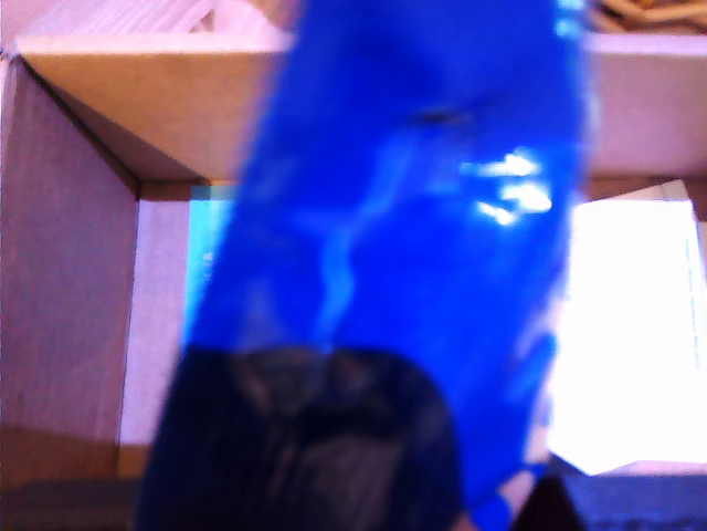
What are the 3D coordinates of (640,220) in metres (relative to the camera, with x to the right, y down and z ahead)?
(0.094, -0.017, 0.169)

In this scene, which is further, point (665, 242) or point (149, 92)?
point (665, 242)

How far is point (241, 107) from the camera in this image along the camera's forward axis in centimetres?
12.6

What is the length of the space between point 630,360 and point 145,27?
7.93 inches

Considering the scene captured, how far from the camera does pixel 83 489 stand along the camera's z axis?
5.8 centimetres

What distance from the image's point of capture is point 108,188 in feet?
0.472

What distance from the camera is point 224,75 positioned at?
0.113 m

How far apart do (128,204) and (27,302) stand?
57 millimetres

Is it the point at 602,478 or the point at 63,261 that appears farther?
the point at 63,261

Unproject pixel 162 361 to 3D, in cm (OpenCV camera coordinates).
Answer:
(-6.1, 2.8, 15.4)

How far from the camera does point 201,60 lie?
108 millimetres

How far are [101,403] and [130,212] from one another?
0.191 feet

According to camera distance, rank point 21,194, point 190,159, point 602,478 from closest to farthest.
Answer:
point 602,478, point 21,194, point 190,159

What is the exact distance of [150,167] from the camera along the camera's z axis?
6.18 inches

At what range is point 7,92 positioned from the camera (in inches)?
4.06

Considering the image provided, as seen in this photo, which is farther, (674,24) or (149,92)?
(674,24)

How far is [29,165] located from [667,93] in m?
0.147

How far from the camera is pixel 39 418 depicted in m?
0.111

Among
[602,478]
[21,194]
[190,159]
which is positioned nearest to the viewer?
[602,478]

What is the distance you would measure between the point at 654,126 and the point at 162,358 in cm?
15.7

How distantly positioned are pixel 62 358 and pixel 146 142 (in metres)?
0.062

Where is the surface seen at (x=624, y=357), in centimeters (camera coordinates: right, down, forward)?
(8.3, 2.7, 15.8)

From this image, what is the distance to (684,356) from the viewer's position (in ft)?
0.522
